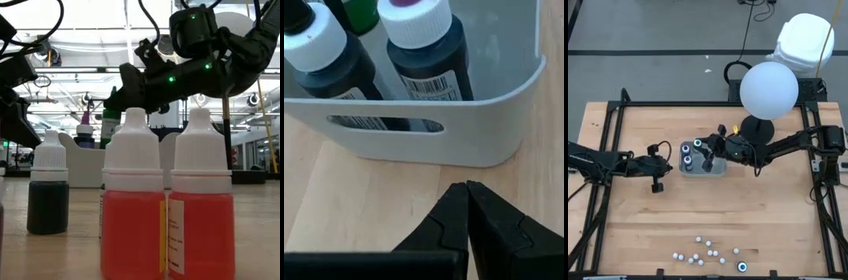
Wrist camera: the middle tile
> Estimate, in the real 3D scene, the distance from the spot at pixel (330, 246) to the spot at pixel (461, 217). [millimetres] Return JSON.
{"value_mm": 130}
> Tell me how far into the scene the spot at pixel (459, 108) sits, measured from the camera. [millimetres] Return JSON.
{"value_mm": 104}
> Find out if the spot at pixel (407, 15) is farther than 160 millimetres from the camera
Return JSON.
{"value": false}
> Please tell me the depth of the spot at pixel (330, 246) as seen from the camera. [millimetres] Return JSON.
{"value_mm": 176}
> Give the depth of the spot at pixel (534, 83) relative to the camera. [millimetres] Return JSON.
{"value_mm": 103}
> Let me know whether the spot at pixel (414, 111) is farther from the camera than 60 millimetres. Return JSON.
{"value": true}
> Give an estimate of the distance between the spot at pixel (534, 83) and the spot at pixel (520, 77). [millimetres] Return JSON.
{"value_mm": 97}
